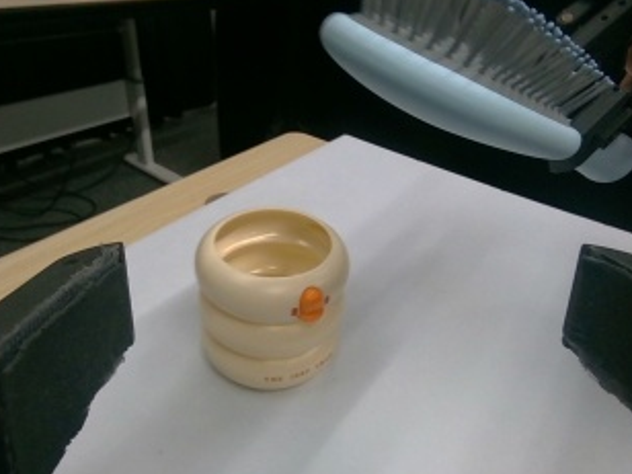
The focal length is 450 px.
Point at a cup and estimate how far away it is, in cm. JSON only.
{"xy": [271, 296], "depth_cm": 25.9}
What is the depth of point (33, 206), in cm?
161.1
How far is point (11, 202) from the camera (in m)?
1.615
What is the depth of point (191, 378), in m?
0.315
